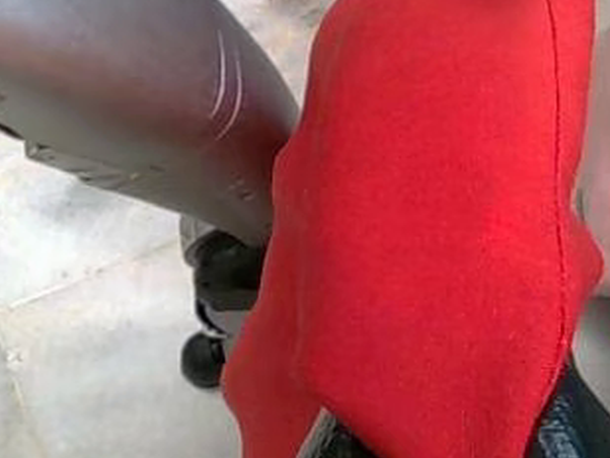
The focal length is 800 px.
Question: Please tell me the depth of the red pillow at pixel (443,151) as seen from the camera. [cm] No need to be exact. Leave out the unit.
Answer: 8

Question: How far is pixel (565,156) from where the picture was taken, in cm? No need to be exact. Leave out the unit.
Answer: 8

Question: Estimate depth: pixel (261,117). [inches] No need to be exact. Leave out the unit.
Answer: 14

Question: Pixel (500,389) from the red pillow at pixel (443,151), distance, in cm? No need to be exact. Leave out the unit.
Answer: 3

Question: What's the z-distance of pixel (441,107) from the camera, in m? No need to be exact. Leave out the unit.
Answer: 0.09

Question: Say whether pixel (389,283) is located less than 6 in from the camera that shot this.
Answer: Yes.

